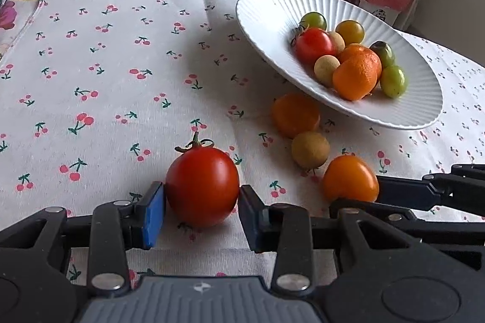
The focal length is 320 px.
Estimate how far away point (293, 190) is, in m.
0.19
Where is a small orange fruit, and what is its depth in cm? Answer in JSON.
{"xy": [296, 114], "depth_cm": 21.0}
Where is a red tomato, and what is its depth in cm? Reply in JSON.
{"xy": [202, 180], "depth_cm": 14.0}
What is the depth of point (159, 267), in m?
0.14
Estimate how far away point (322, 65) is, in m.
0.25
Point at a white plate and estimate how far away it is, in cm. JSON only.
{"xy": [268, 12], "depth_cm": 28.8}
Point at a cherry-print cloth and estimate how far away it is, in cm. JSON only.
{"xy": [118, 68], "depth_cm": 24.3}
